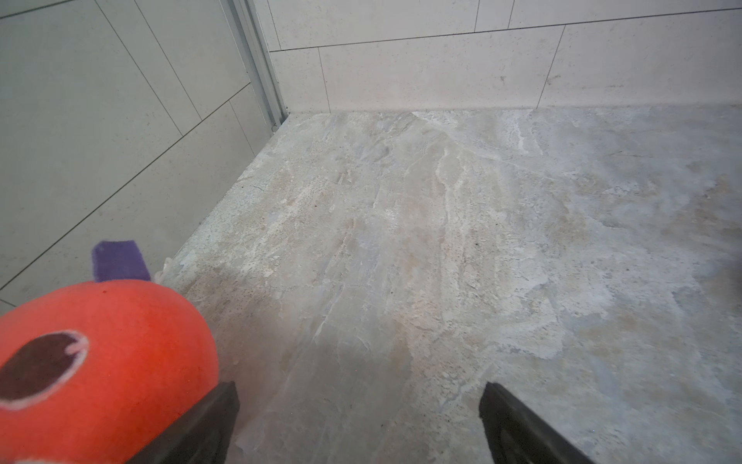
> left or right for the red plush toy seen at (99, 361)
Left, that's it.
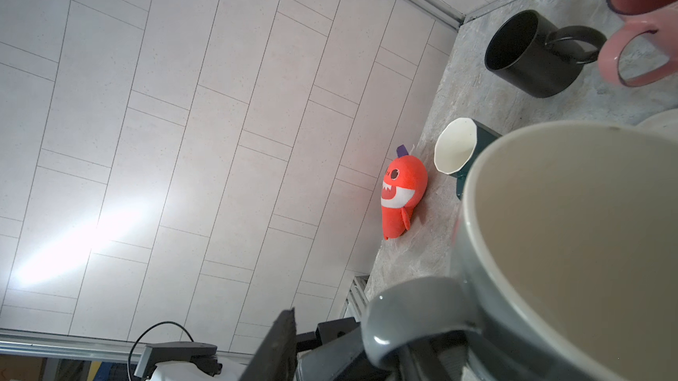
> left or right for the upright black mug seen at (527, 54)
Right, that's it.
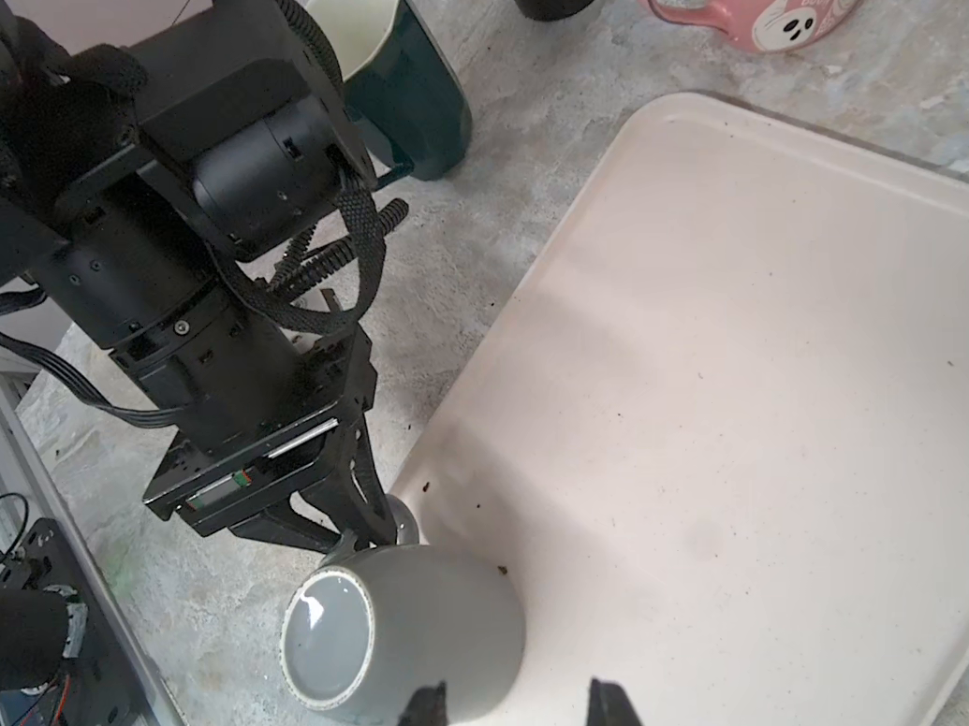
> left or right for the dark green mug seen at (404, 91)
Left, that's it.
